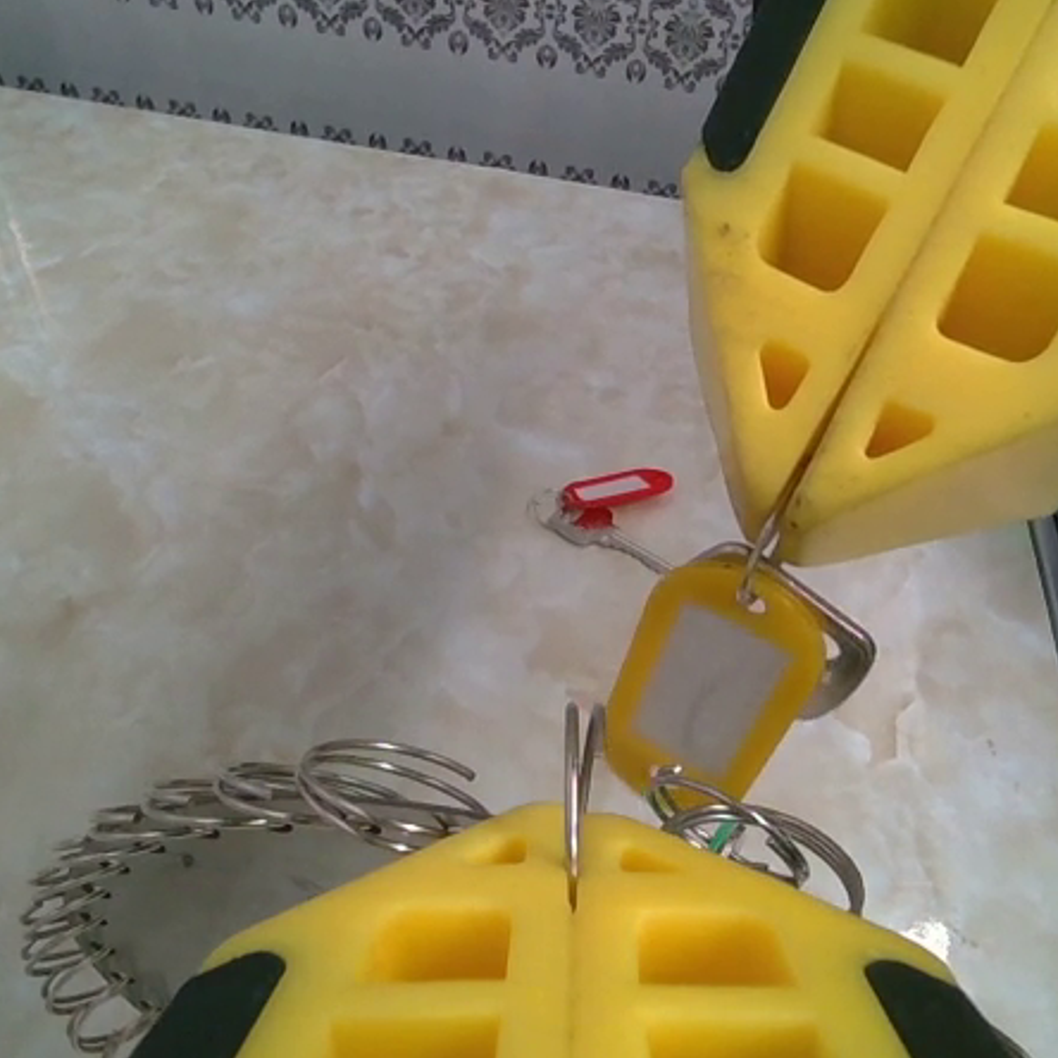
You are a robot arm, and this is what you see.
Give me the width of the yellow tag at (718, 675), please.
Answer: The true width of the yellow tag at (718, 675) is 2.1 cm.
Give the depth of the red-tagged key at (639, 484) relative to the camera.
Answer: The distance from the camera to the red-tagged key at (639, 484) is 38.7 cm.
